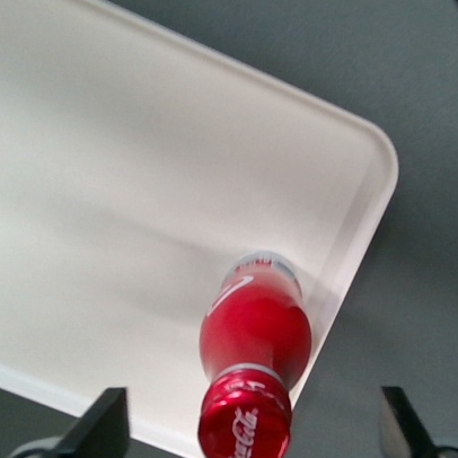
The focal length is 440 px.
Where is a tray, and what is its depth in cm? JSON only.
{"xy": [80, 201], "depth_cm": 29.0}
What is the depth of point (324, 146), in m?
0.290
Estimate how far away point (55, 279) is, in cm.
29.7
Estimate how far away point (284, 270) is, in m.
0.273
